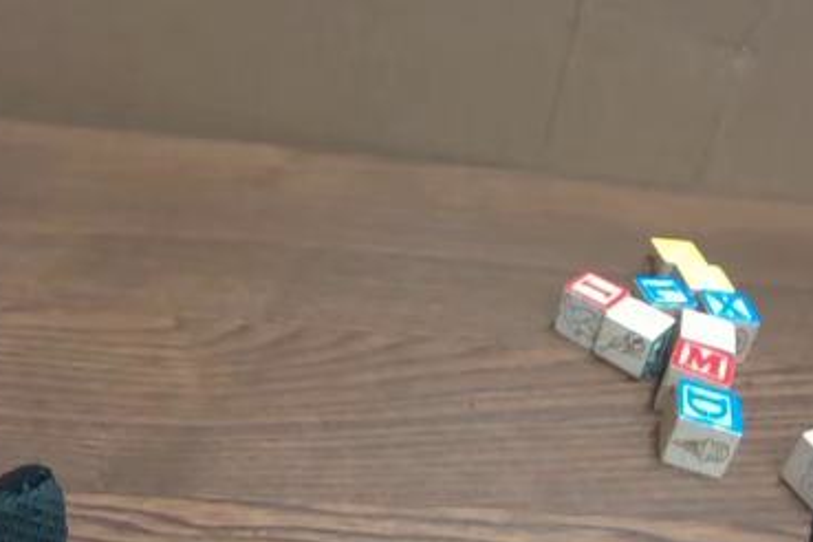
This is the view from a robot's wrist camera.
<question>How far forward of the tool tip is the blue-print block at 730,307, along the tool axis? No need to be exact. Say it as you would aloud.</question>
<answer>twenty-nine centimetres</answer>
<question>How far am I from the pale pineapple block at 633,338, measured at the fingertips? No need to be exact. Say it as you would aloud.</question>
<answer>thirty-one centimetres</answer>
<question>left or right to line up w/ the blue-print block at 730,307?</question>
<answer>right</answer>
